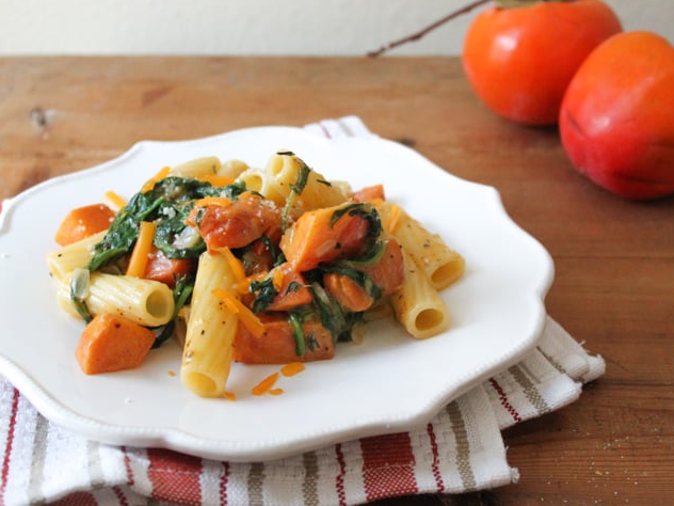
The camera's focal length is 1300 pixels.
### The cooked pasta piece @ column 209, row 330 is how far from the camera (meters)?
The depth is 0.475 m.

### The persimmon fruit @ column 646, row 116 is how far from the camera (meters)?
The depth is 0.604 m.

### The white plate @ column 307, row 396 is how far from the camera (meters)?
The depth is 0.465 m.

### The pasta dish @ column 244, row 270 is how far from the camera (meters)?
The depth is 0.506 m.

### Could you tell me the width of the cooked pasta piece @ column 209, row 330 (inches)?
The cooked pasta piece @ column 209, row 330: about 0.7 in.

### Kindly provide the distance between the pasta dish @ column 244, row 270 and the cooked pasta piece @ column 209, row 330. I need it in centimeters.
approx 3.9 cm

